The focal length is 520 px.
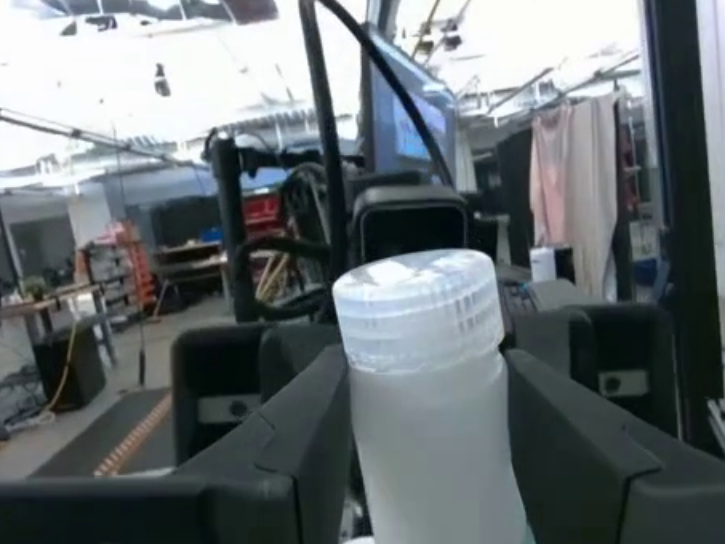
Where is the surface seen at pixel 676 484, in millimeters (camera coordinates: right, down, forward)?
(34, 23, 54)

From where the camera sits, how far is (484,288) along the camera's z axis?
93 mm

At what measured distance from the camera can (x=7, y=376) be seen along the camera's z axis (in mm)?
3808

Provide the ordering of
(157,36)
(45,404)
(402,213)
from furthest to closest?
(157,36)
(45,404)
(402,213)

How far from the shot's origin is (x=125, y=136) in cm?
465.3

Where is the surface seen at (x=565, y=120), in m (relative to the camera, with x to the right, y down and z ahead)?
(1.664, -1.235, 4.187)

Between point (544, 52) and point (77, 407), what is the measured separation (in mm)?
4733

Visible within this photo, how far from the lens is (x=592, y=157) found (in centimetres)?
391.5

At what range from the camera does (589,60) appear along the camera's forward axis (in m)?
4.459

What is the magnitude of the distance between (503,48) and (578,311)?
4.928 metres

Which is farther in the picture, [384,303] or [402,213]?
[402,213]

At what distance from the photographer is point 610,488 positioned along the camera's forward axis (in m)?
0.061

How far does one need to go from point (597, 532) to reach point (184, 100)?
5017 mm

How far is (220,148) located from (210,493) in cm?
110.4

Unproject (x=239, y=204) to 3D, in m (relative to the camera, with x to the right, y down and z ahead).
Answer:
(-0.256, -0.142, 1.095)

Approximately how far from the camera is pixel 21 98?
420.3 centimetres

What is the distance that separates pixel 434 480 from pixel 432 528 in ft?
0.035

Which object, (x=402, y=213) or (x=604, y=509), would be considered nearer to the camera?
(x=604, y=509)

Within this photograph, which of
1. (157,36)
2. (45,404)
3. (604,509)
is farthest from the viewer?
(157,36)

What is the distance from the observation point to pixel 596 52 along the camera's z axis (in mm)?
4421

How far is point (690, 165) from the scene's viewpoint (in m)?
0.502

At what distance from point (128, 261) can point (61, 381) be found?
1382 mm

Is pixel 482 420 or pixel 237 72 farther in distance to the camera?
pixel 237 72
